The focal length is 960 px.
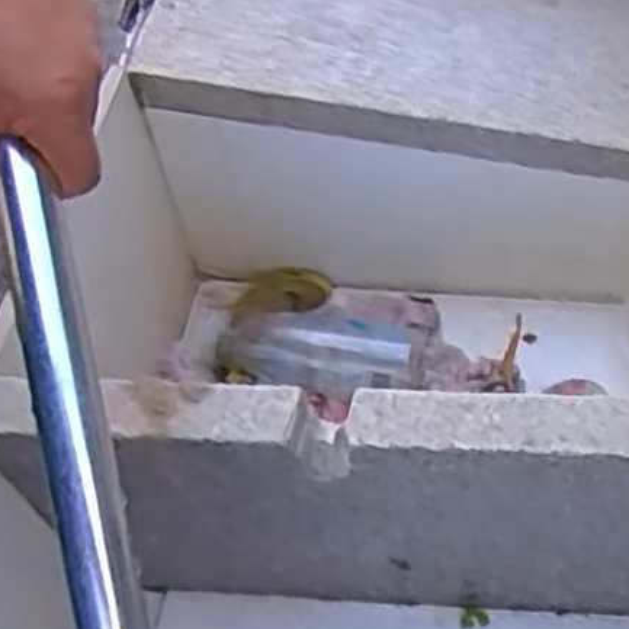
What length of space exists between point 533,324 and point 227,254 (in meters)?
0.260

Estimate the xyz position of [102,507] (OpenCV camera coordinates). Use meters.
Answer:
(-0.075, 0.069, 0.374)

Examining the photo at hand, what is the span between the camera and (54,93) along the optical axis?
0.380 m

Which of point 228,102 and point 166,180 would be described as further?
point 166,180

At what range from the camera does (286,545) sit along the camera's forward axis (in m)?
0.596

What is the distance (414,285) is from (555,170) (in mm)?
175

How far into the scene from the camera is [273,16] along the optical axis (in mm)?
712

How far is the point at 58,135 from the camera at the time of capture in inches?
15.29

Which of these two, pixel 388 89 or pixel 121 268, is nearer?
pixel 388 89

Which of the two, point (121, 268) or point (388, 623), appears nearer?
point (388, 623)

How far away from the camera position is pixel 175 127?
71.0 cm

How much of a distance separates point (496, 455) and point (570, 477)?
0.139ft

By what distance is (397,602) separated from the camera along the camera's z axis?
0.650 meters

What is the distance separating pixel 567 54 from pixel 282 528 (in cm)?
40.5

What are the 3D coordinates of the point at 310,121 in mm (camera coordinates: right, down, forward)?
(-3, -138, 681)

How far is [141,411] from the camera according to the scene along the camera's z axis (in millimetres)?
499

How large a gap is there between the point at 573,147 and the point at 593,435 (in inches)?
10.68

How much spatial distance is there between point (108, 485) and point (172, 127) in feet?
1.275

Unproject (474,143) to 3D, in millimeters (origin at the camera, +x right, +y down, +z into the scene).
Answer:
(114, -122, 667)

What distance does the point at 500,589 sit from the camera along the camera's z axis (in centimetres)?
60.8

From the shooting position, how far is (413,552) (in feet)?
1.890
